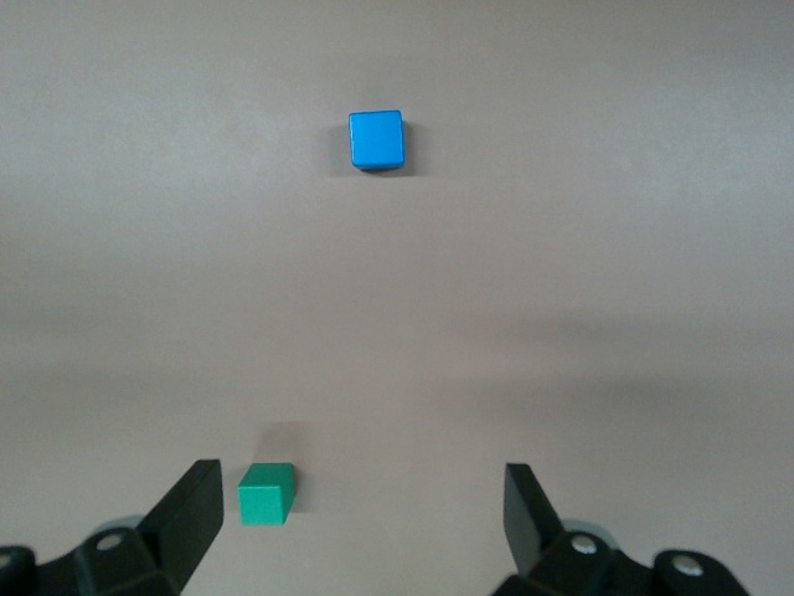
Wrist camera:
Question: How much jaw opening does the blue block at (376, 130) require?
A: 2.9 cm
B: 4.9 cm
C: 14.6 cm
D: 8.5 cm
Answer: B

Question: For this image, determine the depth of the blue block at (376, 130).
A: 45.3 cm
B: 21.9 cm
Answer: A

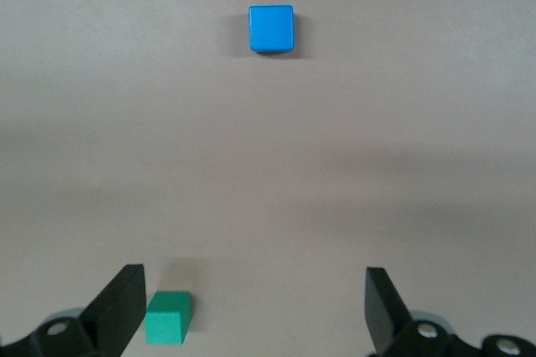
Question: How much jaw opening does the block at (272, 22) require?
A: 7.8 cm
B: 4.9 cm
C: 12.4 cm
Answer: B

Question: For this image, determine the depth of the block at (272, 22).
A: 21.8 cm
B: 42.1 cm
Answer: B

